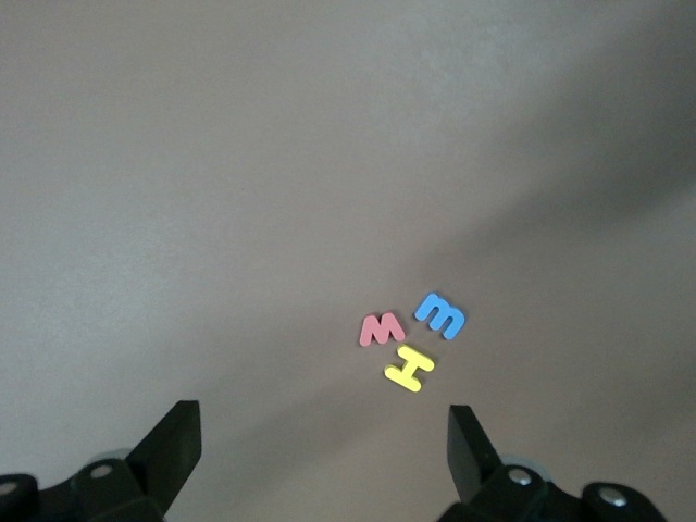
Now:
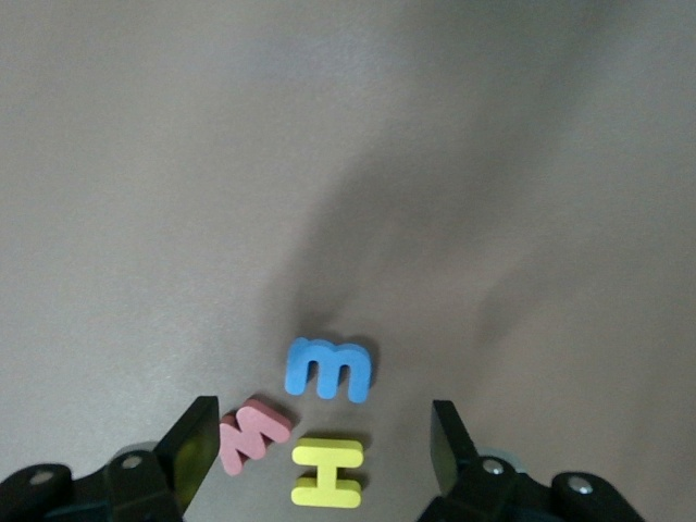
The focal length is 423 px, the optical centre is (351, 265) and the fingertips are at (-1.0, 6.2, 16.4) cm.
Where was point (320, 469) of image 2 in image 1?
[408, 363]
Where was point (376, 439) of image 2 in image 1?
[447, 361]
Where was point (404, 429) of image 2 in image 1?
[463, 362]
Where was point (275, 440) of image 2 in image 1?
[395, 338]
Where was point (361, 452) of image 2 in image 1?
[434, 364]
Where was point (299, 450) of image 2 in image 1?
[403, 349]
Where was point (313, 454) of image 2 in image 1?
[409, 354]
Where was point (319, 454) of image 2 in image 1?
[412, 355]
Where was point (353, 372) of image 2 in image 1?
[453, 322]
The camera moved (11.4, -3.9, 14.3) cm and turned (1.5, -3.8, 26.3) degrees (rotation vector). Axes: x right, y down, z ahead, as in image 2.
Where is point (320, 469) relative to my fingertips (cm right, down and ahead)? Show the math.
Match in image 1: (408, 363)
Lens distortion: small
Corrected for the turn = (408, 363) rotated by (-1.5, 3.8, -26.3) degrees = (477, 333)
Disparity in x = 477 - 320 = 157 px
Pixels from centre = 477 - 351 = 126 px
Depth = (focal length × move right - pixels from centre × move ahead) / disparity = (423 × 11.4 - 126 × 14.3) / 157 = (4822.2 - 1801.8) / 157 = 3020.4 / 157 = 19.2 cm
Right of the camera = (x - centre x) × depth / focal length = (320 - 351) × 19.2 / 423 = -1.4 cm
Down from the camera = (y - centre y) × depth / focal length = (469 - 265) × 19.2 / 423 = 9.3 cm
From the fingertips = (right, down, depth) - fingertips = (-1.4, 9.3, 19.2) - (-1.0, 6.2, 16.4) = (-0.4, 3.1, 2.8) cm
Would the fingertips close on that exact spot? no
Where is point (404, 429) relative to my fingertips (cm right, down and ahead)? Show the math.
Match in image 1: (463, 362)
Lens distortion: small
Corrected for the turn = (463, 362) rotated by (-1.5, 3.8, -26.3) degrees = (528, 308)
Disparity in x = 528 - 404 = 124 px
Pixels from centre = 528 - 351 = 177 px
Depth = (focal length × move right - pixels from centre × move ahead) / disparity = (423 × 11.4 - 177 × 14.3) / 124 = (4822.2 - 2531.1) / 124 = 2291.1 / 124 = 18.5 cm
Right of the camera = (x - centre x) × depth / focal length = (404 - 351) × 18.5 / 423 = 2.3 cm
Down from the camera = (y - centre y) × depth / focal length = (429 - 265) × 18.5 / 423 = 7.2 cm
From the fingertips = (right, down, depth) - fingertips = (2.3, 7.2, 18.5) - (-1.0, 6.2, 16.4) = (3.3, 1.0, 2.1) cm
Would the fingertips close on that exact spot? no
